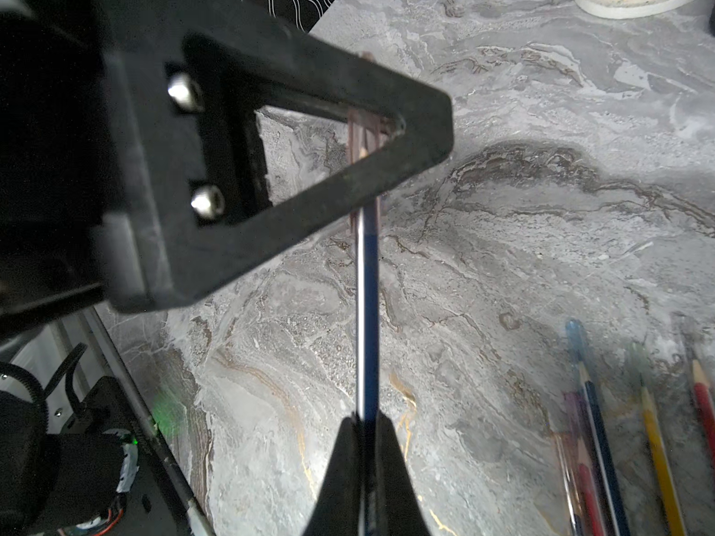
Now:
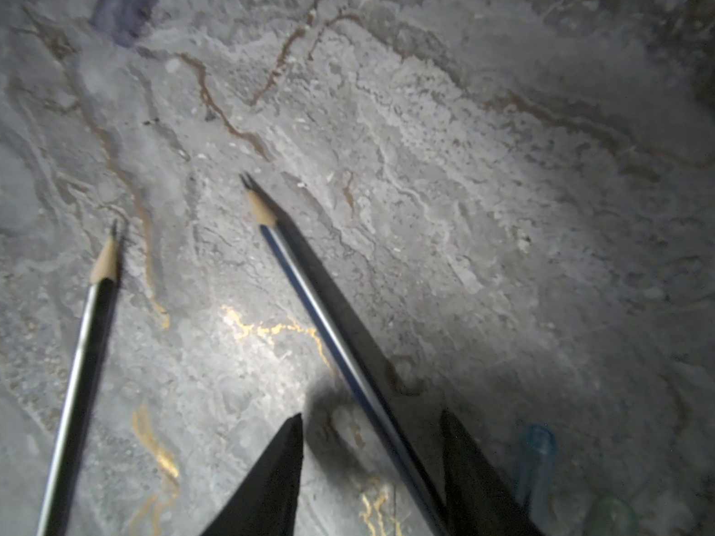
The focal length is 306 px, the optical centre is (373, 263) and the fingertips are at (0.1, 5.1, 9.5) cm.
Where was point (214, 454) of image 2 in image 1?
[430, 383]
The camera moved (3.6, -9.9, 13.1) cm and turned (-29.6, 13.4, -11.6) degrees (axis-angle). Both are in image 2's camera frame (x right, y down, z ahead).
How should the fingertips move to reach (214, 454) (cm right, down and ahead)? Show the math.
Same point in image 1: (430, 383)
Lens distortion: small
With the camera's turn undone = (430, 383) rotated by (29.6, -13.4, 11.6) degrees = (348, 220)
Disparity in y = 220 - 454 = -234 px
Pixels from centre = 220 - 263 = -43 px
Depth = (focal length * move down - pixels from centre * move ahead) / disparity = (306 * (-9.9) - (-43) * 13.1) / (-234) = (-3029.4 - (-563.3)) / (-234) = -2466.1 / (-234) = 10.5 cm
Right of the camera: about -5.4 cm
Down from the camera: about 6.1 cm
From the fingertips = (right, down, depth) - fingertips = (-5.4, 6.1, 10.5) - (0.1, 5.1, 9.5) = (-5.5, 1.0, 1.0) cm
If I closed now, would that point be between the fingertips? no
